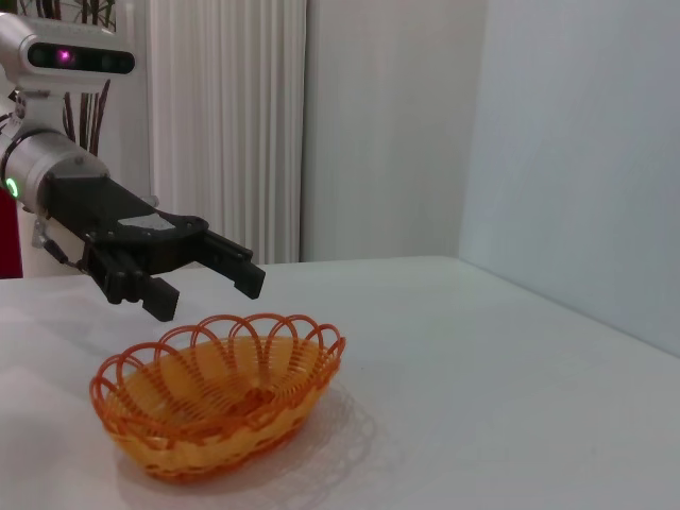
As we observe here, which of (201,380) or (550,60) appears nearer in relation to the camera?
(201,380)

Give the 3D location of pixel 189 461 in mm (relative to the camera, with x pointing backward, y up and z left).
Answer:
(-333, -106, 81)

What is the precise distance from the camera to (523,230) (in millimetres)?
759

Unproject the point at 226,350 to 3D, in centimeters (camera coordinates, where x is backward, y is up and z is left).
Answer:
(-45.1, -6.6, 8.4)

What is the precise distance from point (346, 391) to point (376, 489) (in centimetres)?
11.3

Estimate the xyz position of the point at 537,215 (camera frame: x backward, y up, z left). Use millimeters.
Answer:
(-736, 47, -217)

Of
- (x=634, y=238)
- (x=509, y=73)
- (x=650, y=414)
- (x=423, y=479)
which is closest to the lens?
(x=423, y=479)

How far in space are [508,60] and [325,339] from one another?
441mm

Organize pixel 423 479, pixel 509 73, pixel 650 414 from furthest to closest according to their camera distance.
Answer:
pixel 509 73 → pixel 650 414 → pixel 423 479

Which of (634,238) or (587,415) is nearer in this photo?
(587,415)

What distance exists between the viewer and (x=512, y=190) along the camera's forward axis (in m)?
0.779

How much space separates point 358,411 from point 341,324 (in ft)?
0.543

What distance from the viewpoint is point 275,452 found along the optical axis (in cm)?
37.9

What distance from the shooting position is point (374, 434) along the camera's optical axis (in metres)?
0.407

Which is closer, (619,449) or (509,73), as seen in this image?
(619,449)

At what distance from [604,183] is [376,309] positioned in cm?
25.9

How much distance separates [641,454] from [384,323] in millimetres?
256

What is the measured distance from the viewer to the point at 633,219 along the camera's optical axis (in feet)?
2.018

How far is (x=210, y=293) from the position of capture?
65.9cm

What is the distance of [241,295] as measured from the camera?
0.655 m

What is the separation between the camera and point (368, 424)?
1.372 feet

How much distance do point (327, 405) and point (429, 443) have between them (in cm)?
7.7

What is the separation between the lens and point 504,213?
0.797 meters
